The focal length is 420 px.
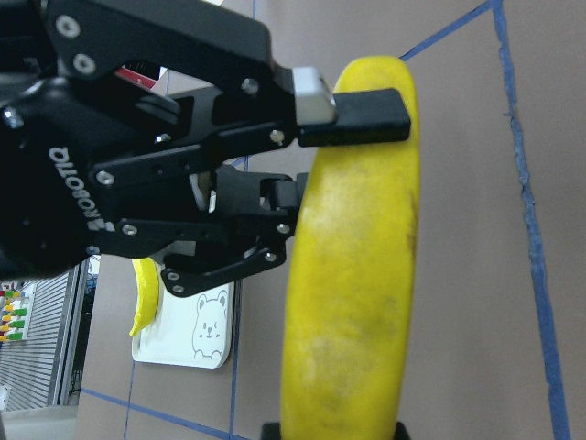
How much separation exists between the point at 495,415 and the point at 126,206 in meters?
0.28

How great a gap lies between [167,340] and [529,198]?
638mm

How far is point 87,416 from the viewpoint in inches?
40.95

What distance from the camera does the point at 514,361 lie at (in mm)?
292

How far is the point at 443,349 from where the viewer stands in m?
0.34

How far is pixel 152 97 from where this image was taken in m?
0.14

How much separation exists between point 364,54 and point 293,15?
0.672ft

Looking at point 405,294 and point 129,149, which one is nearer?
point 405,294

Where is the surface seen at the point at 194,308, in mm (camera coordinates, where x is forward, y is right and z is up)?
(691, -162, -147)

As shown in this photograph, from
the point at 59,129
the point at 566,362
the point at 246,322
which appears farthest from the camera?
the point at 246,322

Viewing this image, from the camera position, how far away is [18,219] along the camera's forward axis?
5.93 inches

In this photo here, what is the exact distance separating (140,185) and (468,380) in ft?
0.92

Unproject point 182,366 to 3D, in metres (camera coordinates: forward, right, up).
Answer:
(0.685, -0.180, -0.239)

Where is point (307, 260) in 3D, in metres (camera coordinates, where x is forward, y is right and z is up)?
(0.123, 0.004, -0.012)

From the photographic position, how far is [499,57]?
34.8cm

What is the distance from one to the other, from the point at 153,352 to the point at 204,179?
2.325ft

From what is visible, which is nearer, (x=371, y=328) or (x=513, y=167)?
(x=371, y=328)

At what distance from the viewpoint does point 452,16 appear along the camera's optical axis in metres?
0.40

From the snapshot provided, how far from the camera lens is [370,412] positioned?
110mm

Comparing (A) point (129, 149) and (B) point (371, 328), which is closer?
(B) point (371, 328)

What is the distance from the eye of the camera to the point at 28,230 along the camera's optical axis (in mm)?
155

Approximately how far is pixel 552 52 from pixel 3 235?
0.36 metres

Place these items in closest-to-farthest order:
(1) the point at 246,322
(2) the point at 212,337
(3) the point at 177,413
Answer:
(1) the point at 246,322 < (2) the point at 212,337 < (3) the point at 177,413
